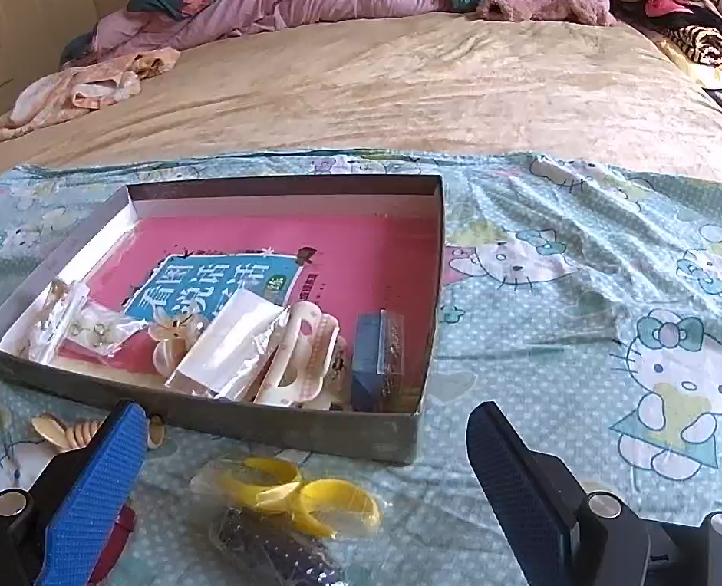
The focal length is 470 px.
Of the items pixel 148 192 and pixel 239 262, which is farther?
pixel 148 192

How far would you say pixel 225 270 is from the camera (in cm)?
34.3

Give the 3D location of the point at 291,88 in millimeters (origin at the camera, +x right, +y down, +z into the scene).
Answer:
(-111, -344, 734)

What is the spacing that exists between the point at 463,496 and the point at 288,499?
3.15 inches

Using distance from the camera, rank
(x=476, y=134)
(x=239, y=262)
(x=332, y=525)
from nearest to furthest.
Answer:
(x=332, y=525) → (x=239, y=262) → (x=476, y=134)

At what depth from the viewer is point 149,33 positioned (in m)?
1.256

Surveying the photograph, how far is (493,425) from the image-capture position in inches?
4.16

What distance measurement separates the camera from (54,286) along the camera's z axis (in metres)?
0.286

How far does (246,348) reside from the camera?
0.831 ft

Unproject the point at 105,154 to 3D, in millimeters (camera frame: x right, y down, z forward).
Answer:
(-380, -210, 612)

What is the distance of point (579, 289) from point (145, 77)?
120.6 centimetres

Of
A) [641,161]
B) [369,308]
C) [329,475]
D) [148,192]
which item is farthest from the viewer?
[641,161]

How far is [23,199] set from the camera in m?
0.522

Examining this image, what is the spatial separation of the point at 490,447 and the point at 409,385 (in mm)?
128

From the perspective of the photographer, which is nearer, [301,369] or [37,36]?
[301,369]

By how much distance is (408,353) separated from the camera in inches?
10.49

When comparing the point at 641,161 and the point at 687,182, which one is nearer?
the point at 687,182

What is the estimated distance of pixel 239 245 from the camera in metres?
0.371

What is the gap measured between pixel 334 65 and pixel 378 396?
0.782 meters

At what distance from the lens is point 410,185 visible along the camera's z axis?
0.369 meters

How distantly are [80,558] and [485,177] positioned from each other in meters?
0.428

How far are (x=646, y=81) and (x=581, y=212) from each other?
1.832 ft

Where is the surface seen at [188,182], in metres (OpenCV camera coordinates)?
(-0.157, -0.102, 0.403)
